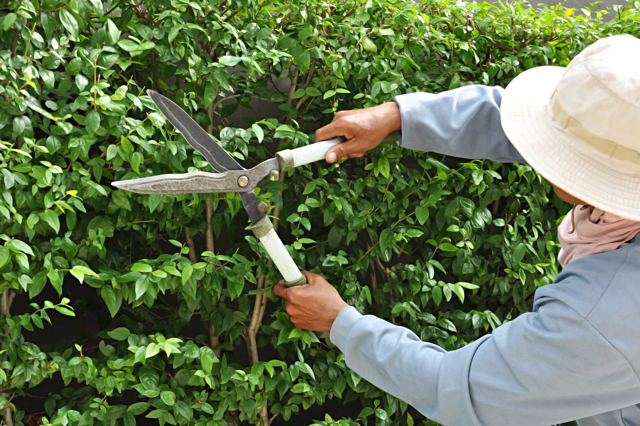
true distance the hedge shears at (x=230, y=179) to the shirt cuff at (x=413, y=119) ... 0.4 m.
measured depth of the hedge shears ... 1.3 m.
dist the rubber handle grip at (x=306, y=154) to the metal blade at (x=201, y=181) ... 0.2 m.
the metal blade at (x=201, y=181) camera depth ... 1.2 m.
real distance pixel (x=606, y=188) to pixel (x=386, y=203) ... 0.6 m.
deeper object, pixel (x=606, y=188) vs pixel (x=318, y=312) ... Pixel (x=318, y=312).
